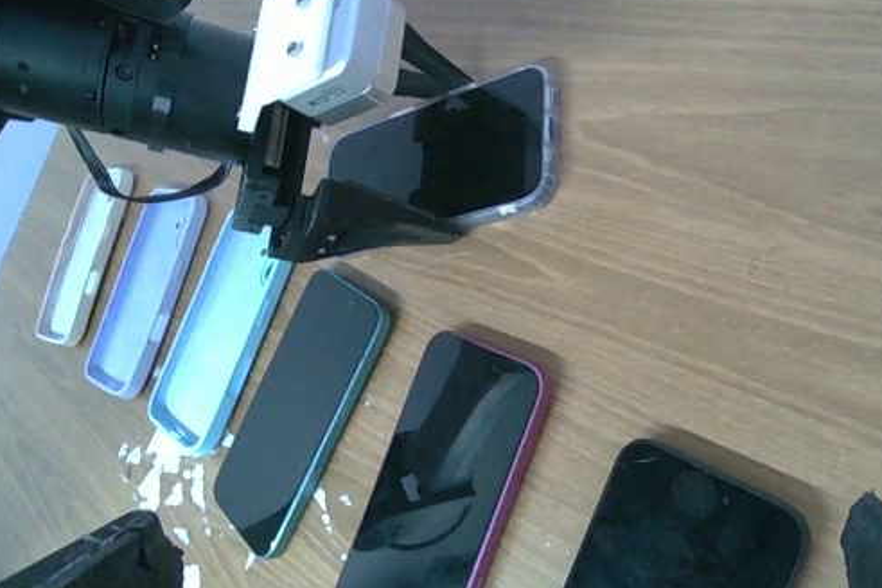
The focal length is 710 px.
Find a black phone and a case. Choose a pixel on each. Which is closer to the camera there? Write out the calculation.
Black phone: at (313, 383), depth: about 36.9 cm
Case: at (209, 362), depth: about 43.8 cm
Compare the depths: 36.9 < 43.8
Closer: black phone
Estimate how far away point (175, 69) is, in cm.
27.7
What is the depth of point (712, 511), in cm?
23.4
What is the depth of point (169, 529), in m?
0.425
